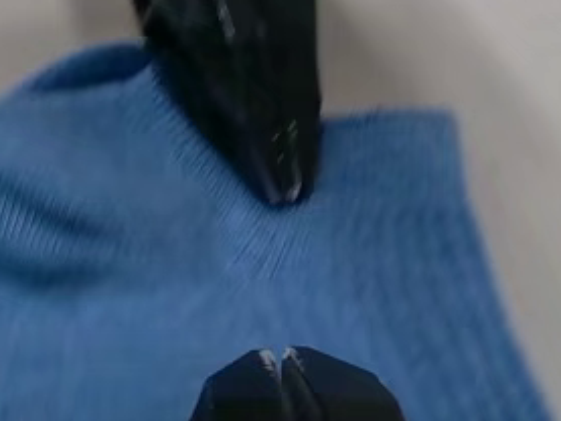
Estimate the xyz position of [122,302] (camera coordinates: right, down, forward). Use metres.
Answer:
(-0.025, 0.015, 0.124)

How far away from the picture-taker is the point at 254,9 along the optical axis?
13.5 cm

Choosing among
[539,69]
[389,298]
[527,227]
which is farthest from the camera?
[539,69]

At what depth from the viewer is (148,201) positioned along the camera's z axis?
0.131 meters

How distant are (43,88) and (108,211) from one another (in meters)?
0.034

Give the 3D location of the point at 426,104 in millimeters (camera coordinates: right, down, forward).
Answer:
(32, -23, 182)

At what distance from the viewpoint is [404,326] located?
12.9 cm

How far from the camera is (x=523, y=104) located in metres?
0.186

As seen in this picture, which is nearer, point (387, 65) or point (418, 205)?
point (418, 205)

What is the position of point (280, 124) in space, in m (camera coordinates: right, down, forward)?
(0.000, -0.014, 0.137)

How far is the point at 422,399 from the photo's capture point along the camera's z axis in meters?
0.120

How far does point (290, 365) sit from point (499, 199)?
0.089 meters

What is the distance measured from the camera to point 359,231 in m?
0.138

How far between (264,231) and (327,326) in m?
0.020

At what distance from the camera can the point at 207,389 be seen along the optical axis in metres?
0.078

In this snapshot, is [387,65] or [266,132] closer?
[266,132]

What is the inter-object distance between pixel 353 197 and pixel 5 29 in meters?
0.098

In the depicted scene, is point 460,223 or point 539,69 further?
point 539,69

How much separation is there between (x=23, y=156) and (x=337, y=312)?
0.187 ft

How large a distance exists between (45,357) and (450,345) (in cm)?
6.4

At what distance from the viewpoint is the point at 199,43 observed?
0.134 meters

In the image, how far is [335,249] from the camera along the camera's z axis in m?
0.135

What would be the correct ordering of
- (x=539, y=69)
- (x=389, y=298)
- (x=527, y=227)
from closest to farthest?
(x=389, y=298) → (x=527, y=227) → (x=539, y=69)
